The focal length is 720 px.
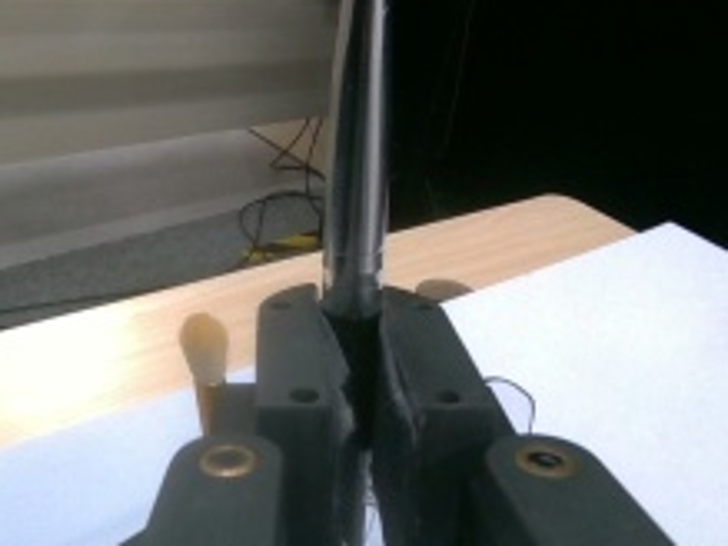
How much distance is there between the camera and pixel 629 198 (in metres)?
1.35

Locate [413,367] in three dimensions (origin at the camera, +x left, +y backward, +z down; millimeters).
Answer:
(-6, -87, 11)

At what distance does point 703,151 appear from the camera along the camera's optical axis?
1232 mm

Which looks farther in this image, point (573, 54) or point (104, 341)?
point (573, 54)

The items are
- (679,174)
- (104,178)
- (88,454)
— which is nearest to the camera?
(88,454)

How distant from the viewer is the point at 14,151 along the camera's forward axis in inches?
54.92

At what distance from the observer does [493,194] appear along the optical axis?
5.232 feet

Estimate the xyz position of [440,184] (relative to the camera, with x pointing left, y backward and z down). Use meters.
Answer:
(-0.168, -1.698, -0.200)

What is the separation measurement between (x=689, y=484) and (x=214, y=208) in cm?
177.1

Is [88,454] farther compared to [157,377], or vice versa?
[157,377]

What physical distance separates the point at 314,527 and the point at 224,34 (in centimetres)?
168.8

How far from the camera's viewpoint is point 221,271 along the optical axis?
1.76 metres

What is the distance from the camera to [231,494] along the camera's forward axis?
0.06 meters

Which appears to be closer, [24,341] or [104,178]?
[24,341]

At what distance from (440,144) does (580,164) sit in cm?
32.4

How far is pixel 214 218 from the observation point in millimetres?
1969

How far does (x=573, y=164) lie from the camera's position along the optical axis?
4.665 ft

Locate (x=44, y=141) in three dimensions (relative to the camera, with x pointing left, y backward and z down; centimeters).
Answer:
(66.2, -143.5, -27.3)

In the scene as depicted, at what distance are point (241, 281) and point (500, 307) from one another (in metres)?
0.16

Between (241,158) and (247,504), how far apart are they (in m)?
2.09

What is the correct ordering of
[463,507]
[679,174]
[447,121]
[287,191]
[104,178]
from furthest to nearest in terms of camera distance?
[287,191], [104,178], [447,121], [679,174], [463,507]

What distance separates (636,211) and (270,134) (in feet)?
3.68

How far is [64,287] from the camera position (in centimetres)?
154.2
